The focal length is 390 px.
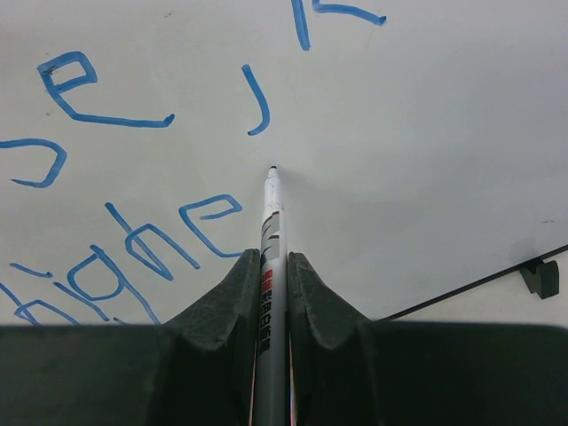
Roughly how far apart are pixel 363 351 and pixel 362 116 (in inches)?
6.04

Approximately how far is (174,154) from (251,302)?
9.6 centimetres

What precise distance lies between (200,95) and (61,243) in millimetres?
106

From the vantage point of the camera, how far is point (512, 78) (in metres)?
0.173

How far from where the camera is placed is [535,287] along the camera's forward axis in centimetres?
28.0

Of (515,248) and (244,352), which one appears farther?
(515,248)

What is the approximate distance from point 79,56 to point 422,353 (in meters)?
0.149

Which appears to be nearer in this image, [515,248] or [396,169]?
[396,169]

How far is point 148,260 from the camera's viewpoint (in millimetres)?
209

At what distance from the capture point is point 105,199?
0.178m

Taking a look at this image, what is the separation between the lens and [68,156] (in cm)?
16.0

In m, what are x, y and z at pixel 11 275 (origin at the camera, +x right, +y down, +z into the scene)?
(-0.141, 0.033, 0.197)

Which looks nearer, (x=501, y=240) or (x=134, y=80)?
(x=134, y=80)

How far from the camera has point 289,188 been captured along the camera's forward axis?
0.193m

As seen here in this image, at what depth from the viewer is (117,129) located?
15.6 centimetres

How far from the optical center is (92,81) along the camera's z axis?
14.2cm

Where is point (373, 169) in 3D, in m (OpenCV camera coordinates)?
(0.045, -0.022, 0.194)

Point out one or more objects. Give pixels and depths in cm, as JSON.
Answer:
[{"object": "marker", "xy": [269, 222], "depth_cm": 14.7}]
